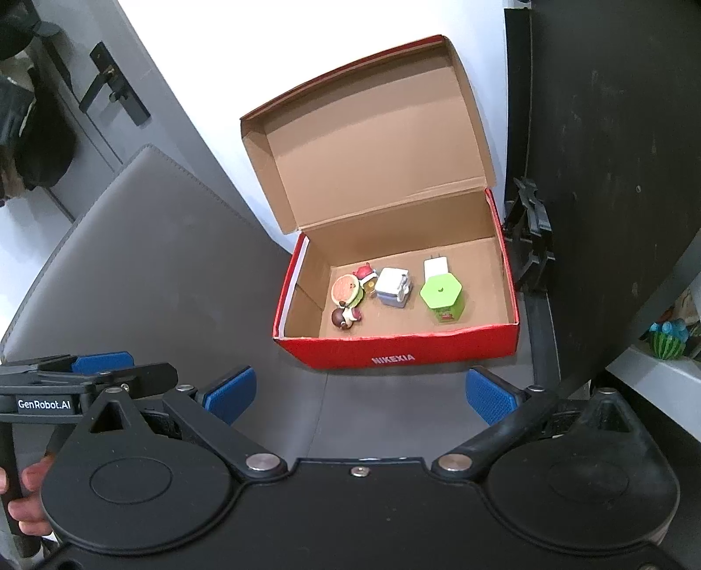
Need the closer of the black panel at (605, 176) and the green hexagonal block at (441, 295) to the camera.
The black panel.
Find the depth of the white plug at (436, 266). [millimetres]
Around 496 mm.
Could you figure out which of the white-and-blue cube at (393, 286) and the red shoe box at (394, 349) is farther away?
The white-and-blue cube.
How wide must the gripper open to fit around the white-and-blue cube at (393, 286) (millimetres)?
Around 54 mm.
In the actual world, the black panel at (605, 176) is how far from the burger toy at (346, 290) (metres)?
Around 0.408 m.
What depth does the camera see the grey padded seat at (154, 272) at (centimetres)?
Around 36.9 cm.
